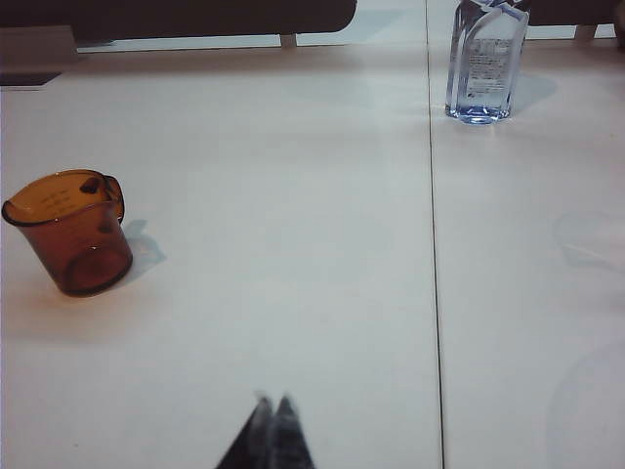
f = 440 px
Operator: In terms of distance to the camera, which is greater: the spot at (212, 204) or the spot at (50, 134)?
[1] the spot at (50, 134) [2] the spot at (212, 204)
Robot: [1]
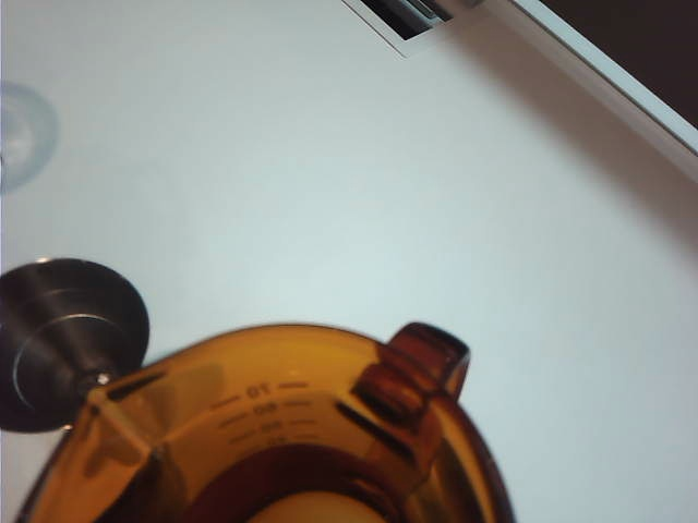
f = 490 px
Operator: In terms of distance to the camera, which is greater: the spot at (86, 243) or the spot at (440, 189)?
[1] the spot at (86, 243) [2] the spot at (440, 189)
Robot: [2]
